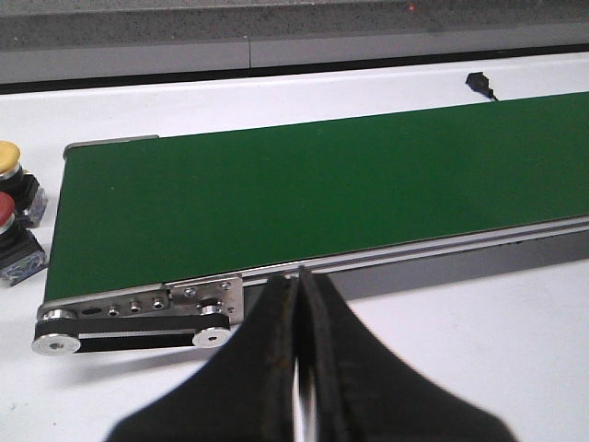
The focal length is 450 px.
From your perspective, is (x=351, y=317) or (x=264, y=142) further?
(x=264, y=142)

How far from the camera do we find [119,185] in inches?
14.27

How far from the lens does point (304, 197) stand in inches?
14.24

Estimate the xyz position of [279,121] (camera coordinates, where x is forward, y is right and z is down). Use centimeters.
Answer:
(53.1, -1.9, -9.3)

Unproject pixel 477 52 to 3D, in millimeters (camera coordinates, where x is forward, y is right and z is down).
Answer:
(633, 253, -205)

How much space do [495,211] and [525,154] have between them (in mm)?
83

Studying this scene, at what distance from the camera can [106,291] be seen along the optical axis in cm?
29.8

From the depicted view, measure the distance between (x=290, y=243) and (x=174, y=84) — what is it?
328 millimetres

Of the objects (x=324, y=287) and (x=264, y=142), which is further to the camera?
(x=264, y=142)

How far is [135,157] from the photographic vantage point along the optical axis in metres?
0.384

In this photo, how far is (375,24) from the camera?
1.826 ft

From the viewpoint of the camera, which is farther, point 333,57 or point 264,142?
point 333,57

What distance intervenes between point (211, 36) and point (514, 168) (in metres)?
0.360

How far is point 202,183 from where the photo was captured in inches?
14.49

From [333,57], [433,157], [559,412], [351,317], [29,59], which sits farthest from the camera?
[333,57]

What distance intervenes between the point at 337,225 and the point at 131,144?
19.4 centimetres

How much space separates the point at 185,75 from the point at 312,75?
16.3 cm

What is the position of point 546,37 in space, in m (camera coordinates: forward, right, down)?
(0.636, 0.351, -0.228)

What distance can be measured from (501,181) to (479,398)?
0.172 meters

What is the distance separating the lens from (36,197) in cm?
41.5

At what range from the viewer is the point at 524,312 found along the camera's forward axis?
1.244ft

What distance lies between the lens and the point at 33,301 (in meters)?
0.368

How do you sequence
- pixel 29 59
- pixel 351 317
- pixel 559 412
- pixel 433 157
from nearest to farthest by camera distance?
pixel 351 317 < pixel 559 412 < pixel 433 157 < pixel 29 59
